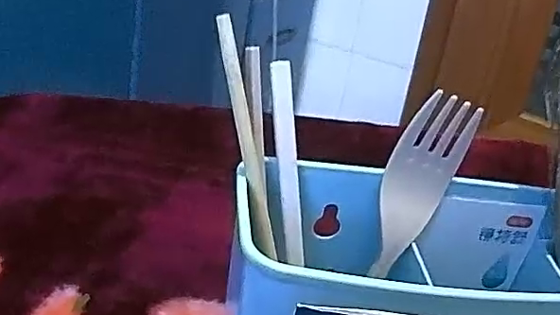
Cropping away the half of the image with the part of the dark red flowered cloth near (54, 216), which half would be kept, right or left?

right

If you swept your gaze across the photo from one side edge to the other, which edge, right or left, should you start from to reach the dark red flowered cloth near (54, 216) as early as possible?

left

